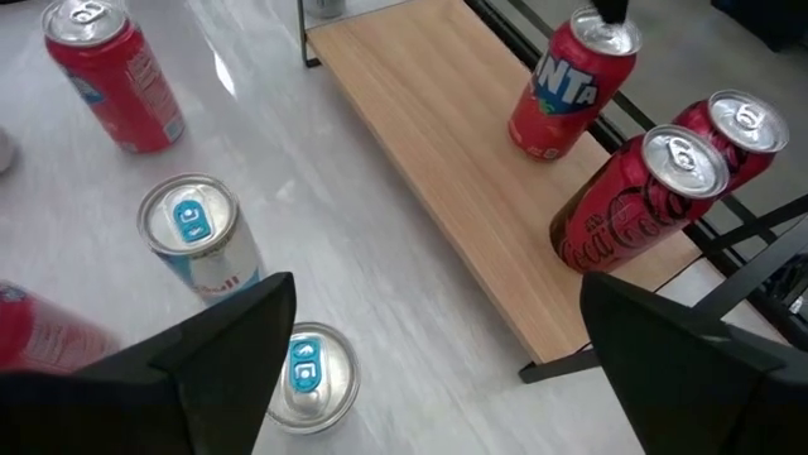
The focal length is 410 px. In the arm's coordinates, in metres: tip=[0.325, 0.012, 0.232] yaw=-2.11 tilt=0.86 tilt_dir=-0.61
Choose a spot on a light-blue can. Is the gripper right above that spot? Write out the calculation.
Light-blue can: pixel (307, 372)
Where the gripper would land: (393, 395)
Offset right in the image ≈ -0.050 m
Offset up in the image ≈ -0.003 m
Image right, in the arm's axes = (cos(yaw), sin(yaw)) = (cos(-2.11), sin(-2.11)) = (-0.513, -0.858)
Image up, in the arm's axes = (-sin(yaw), cos(yaw)) = (0.858, -0.513)
Move = offset right * image right + offset up * image up = -0.050 * (-0.513, -0.858) + (-0.003) * (0.858, -0.513) = (0.023, 0.044) m
Goal = tip + move = (0.325, 0.012) + (0.023, 0.044) = (0.348, 0.056) m
Length of the move = sqrt(0.023^2 + 0.044^2) = 0.050 m
Lined up (within 0.02 m)? 0.050 >= 0.02, so no
